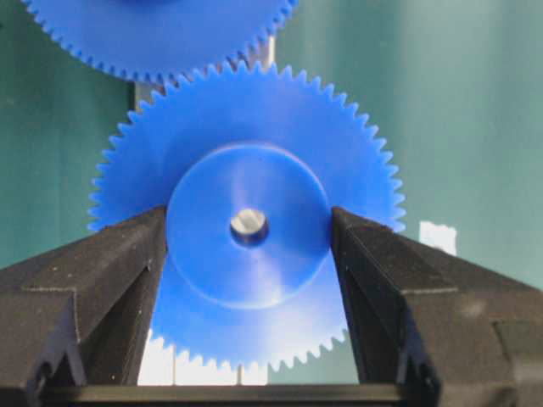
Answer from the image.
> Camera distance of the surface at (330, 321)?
16.6cm
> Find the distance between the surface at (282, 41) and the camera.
22.5cm
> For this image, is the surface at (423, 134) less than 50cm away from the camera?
Yes
